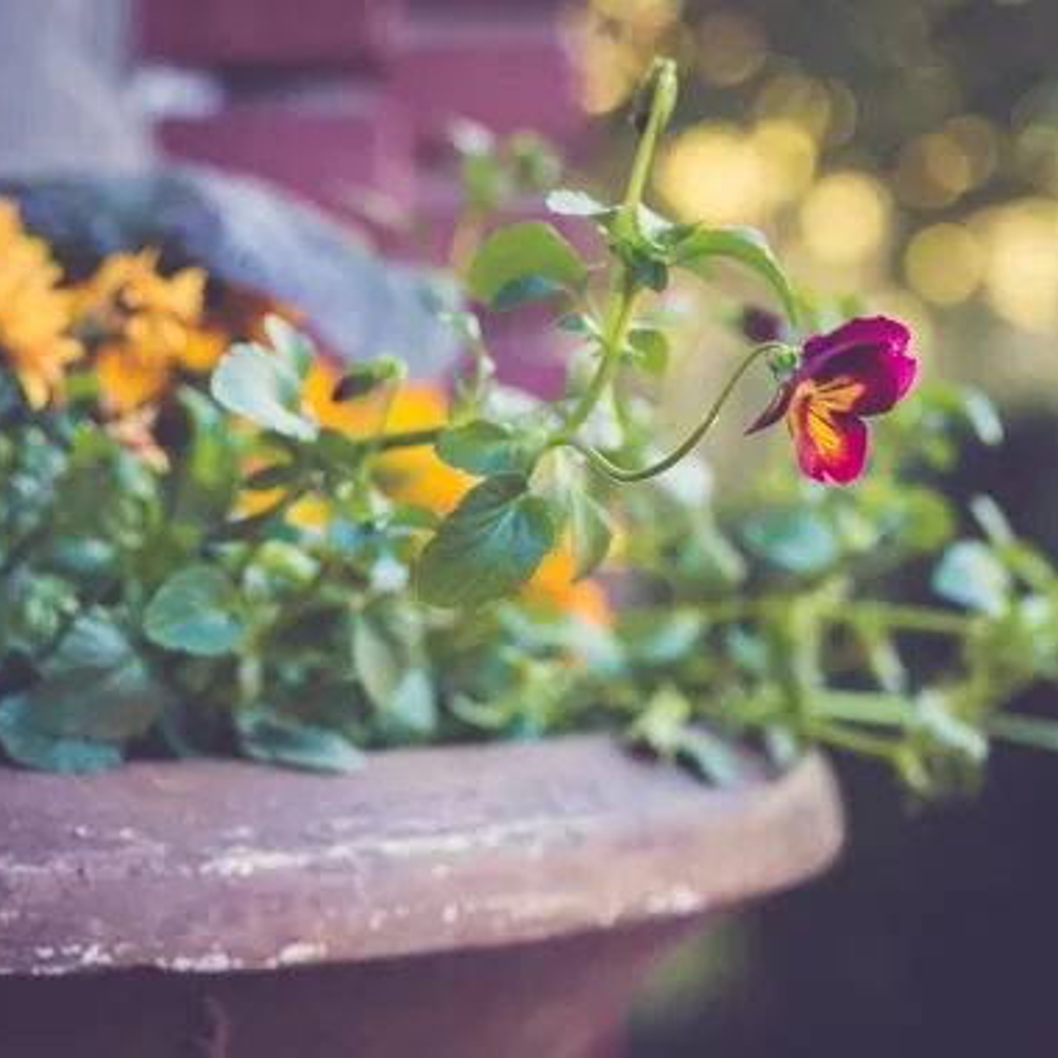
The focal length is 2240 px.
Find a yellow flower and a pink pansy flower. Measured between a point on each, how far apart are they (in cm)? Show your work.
Yellow flower: at (15, 293), depth ≈ 38.9 cm
Pink pansy flower: at (842, 393), depth ≈ 31.1 cm
Gap across the image ≈ 14.1 cm
Depth gap = 38.9 - 31.1 = 7.8 cm
Straight-line distance = √(gap across the image² + depth gap²) = √(14.1² + 7.8²) = 16.1 cm
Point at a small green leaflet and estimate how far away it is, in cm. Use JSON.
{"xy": [488, 544], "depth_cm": 32.4}
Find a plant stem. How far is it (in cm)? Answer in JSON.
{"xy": [619, 238], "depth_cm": 32.1}
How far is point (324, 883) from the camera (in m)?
0.334
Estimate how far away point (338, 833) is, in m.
0.342
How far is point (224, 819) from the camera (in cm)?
34.0
